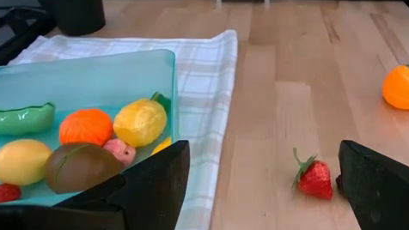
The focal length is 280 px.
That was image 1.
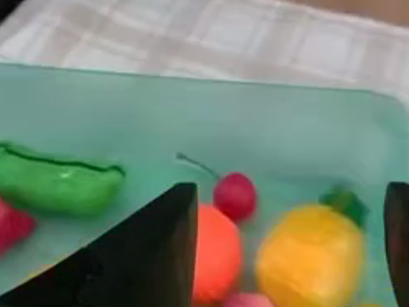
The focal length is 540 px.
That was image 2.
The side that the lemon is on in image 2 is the right.
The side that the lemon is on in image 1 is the left.
